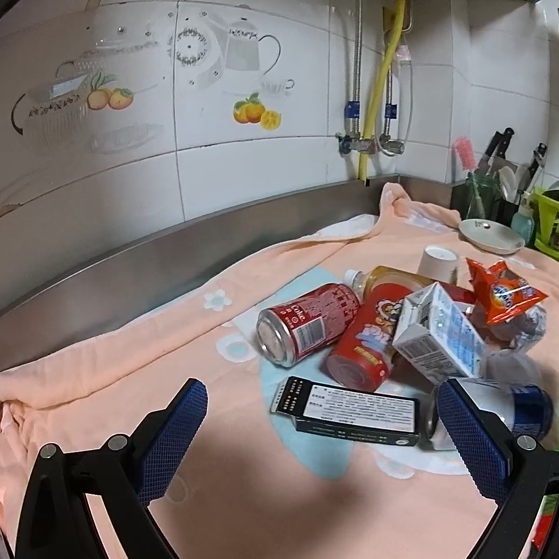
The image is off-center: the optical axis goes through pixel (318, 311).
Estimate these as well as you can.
1. From the gripper camera's point of view, where exactly is the orange wrapper? Please answer with x, y, z in centimetres using the axes x right, y down, z forward.
(19.8, -0.8, 26.7)
2. Where in 3D space is the white cup, relative to the camera? Use the camera axes x right, y down, z forward and give the answer in centimetres.
(15.2, -5.0, 35.9)
3. Where is the red snack tube located with respect to the camera? Answer as x, y, z in centimetres, with axes x right, y down, z forward.
(3.8, 3.9, 25.4)
